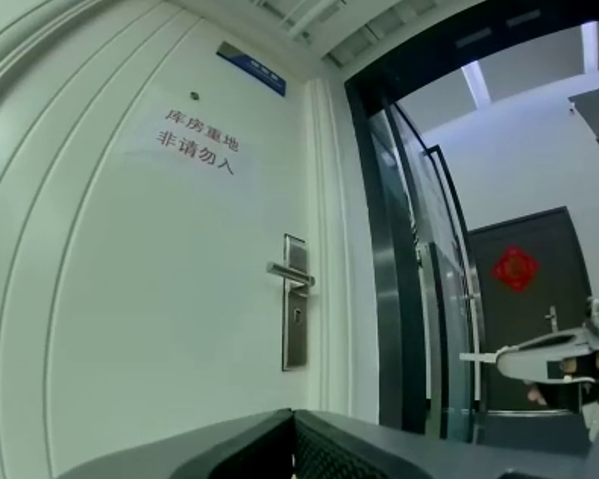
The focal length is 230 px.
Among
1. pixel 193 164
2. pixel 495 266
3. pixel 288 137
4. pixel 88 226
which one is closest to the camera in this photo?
pixel 88 226

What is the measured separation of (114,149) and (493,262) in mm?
4501

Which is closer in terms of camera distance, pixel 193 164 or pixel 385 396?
pixel 193 164

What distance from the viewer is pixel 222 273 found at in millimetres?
438

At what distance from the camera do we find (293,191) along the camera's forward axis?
0.69 m

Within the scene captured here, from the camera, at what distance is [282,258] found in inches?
22.29

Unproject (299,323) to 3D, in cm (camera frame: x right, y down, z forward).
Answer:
(0.1, 19.9, 51.7)

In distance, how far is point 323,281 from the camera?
0.60 meters

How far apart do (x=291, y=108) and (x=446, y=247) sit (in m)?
0.96

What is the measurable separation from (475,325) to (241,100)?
63.78 inches

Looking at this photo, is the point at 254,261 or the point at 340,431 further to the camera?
the point at 254,261

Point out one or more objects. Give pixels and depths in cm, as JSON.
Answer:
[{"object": "lock plate", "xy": [293, 322], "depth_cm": 50.4}]

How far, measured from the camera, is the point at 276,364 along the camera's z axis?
1.443 feet

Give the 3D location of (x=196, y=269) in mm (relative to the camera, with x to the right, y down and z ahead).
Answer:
(-193, 50, 405)

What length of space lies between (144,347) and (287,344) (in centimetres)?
29.4

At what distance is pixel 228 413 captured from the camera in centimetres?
32.6

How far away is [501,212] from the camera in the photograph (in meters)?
3.31

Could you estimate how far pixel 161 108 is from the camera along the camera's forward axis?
0.48m
